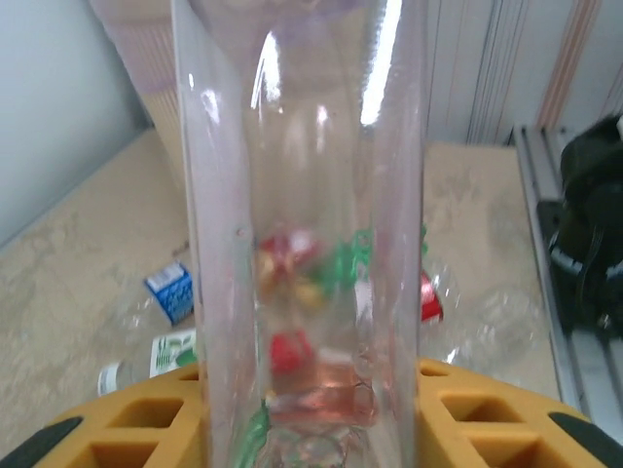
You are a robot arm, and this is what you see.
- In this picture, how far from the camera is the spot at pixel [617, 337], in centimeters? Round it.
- Close to 35 centimeters.
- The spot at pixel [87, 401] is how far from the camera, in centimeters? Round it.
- Looks like 36 centimeters.
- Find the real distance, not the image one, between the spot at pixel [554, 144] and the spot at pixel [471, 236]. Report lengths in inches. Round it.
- I get 11 inches.
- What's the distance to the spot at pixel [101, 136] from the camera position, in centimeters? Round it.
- Its depth is about 79 centimeters.
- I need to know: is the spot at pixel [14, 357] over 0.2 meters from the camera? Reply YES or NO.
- YES
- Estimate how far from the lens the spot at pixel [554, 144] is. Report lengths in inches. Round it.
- Somewhere near 24 inches.
